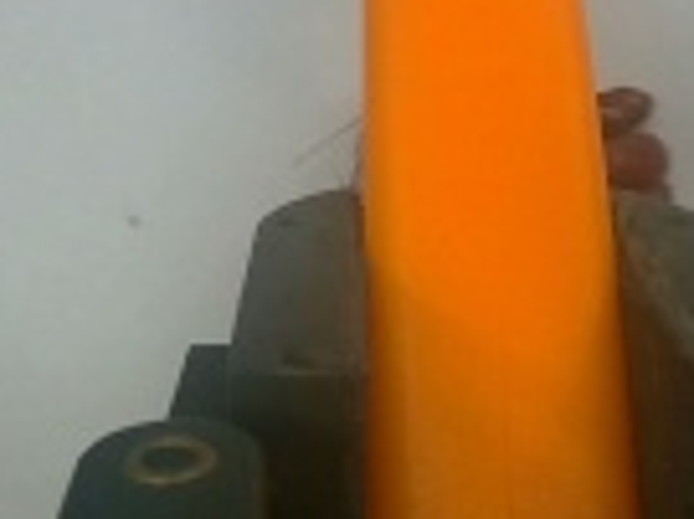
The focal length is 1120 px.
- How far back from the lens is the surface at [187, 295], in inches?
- Around 6.9 inches.
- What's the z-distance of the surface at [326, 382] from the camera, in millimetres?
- Around 77 millimetres.
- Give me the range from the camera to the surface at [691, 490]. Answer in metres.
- Around 0.077 metres.
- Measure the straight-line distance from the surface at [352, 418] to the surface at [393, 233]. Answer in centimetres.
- Around 1.9 centimetres.
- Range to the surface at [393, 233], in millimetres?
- Around 92 millimetres.
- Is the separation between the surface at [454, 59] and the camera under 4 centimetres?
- No.
